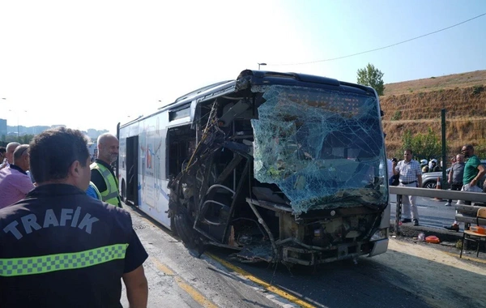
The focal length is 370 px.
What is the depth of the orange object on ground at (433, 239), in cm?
772.3
